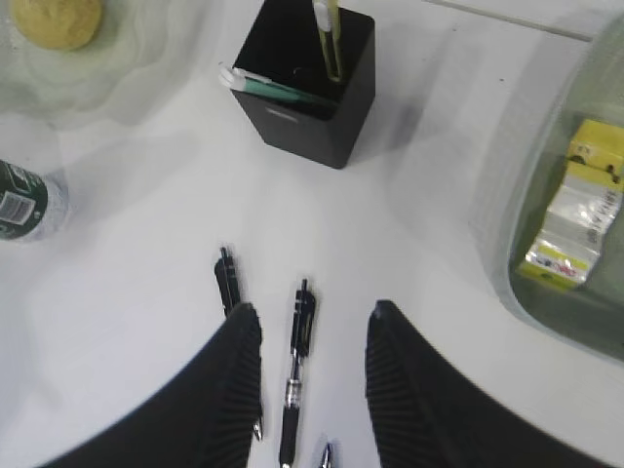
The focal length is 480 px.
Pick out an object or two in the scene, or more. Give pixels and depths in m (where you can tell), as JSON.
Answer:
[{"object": "waste paper", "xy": [575, 219], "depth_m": 0.323}, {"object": "basket wall", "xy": [534, 185]}, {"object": "pen holder", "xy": [307, 82], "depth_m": 0.398}, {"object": "pear", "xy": [54, 19], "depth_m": 0.403}]

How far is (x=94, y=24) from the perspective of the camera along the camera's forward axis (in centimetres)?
43.2

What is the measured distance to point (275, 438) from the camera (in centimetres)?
34.9

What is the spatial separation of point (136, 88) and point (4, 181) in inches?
5.56

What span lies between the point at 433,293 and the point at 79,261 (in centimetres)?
29.0

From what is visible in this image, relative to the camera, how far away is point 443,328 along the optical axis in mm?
347

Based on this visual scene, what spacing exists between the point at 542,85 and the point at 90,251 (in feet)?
1.28

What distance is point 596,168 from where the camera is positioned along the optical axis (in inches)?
13.18

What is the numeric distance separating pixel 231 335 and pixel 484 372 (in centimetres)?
29.0

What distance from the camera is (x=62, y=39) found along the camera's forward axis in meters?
0.42

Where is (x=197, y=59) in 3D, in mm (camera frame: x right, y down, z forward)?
(-104, -139, 430)

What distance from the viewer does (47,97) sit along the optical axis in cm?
44.4

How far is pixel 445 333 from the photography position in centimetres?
34.6

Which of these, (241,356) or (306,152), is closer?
(241,356)

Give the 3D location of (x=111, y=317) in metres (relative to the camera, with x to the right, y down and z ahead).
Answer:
(-0.164, 0.083, 0.390)

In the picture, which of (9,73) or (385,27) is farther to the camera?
(9,73)

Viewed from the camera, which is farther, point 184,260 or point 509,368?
point 184,260

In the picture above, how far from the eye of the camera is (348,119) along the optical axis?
0.33m
